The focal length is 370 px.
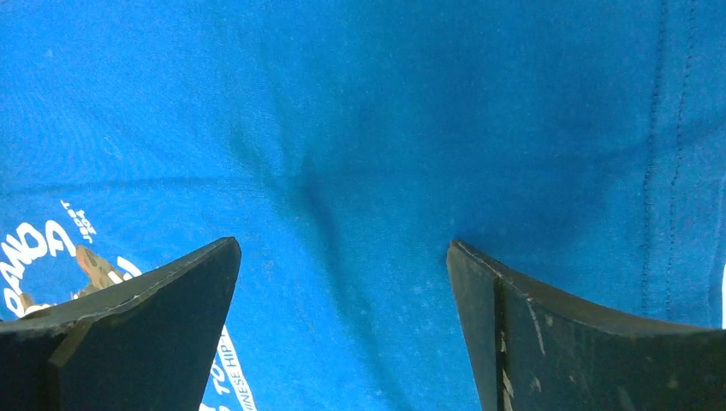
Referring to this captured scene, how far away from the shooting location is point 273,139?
0.16 metres

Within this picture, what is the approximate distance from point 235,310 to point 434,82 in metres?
0.17

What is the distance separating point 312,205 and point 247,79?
0.204 ft

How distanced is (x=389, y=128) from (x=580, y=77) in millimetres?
65

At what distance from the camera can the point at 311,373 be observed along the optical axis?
0.21 meters

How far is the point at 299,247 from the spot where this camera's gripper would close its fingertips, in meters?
0.04

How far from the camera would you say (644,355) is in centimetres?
4.9

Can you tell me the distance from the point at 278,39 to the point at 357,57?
0.04m

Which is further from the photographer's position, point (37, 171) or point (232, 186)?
point (37, 171)

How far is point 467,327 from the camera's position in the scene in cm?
13.0

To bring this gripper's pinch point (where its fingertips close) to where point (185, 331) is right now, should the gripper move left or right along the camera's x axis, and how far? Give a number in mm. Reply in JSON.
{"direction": "left", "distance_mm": 43}

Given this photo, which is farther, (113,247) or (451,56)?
(113,247)

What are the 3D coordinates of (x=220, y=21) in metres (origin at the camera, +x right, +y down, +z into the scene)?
(-0.059, -0.077, 0.154)

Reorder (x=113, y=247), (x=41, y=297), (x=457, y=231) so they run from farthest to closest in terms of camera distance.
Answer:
(x=41, y=297), (x=113, y=247), (x=457, y=231)

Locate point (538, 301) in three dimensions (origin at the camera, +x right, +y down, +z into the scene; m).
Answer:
(0.040, 0.022, 0.082)

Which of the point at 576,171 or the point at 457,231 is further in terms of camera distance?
the point at 457,231

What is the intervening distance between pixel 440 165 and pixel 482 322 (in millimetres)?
59

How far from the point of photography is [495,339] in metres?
0.10

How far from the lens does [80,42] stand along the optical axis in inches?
7.33

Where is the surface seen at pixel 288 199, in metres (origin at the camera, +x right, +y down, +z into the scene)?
(-0.033, -0.002, 0.172)

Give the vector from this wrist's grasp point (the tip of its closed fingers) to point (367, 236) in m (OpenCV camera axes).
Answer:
(0.010, -0.003, 0.015)

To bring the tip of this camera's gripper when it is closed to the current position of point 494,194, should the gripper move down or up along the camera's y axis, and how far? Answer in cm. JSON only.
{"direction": "up", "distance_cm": 2.1}

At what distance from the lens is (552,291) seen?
0.09 meters

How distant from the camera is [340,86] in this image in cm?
14.5

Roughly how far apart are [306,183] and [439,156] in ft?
0.20

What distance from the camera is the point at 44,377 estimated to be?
0.197 ft

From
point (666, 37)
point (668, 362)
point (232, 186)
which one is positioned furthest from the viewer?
point (232, 186)
